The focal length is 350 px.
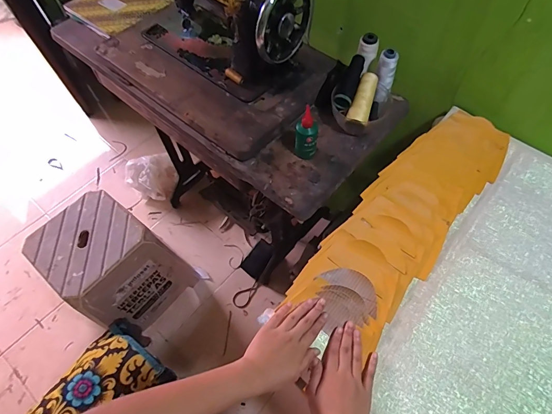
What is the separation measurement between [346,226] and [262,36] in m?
0.365

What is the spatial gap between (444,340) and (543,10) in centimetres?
54.5

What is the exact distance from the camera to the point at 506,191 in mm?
639

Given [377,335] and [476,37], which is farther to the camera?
[476,37]

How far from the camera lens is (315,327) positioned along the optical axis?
0.512 metres

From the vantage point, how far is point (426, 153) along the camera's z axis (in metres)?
0.658

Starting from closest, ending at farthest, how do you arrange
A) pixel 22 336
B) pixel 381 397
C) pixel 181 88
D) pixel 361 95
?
pixel 381 397
pixel 361 95
pixel 181 88
pixel 22 336

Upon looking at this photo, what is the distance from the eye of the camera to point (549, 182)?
64.5 centimetres

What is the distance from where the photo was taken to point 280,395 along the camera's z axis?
3.753 feet

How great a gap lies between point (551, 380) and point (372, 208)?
0.359m

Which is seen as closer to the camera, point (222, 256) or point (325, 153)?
point (325, 153)

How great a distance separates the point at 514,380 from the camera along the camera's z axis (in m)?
0.474

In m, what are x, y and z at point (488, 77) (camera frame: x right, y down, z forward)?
(0.420, -0.254, 0.665)

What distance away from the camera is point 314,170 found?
689 millimetres

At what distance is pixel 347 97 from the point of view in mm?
681

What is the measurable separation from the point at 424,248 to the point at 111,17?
965 mm

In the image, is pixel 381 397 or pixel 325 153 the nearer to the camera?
pixel 381 397

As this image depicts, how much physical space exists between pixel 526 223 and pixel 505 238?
0.054 meters

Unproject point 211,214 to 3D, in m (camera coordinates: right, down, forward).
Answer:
(-0.281, 0.035, 1.532)

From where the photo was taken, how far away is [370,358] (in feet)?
1.635

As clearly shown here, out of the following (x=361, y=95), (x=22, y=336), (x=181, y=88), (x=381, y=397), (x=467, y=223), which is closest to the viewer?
(x=381, y=397)

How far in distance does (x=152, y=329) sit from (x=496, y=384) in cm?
113.3

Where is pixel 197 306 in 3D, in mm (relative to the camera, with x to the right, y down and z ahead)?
(-298, 380, 1327)
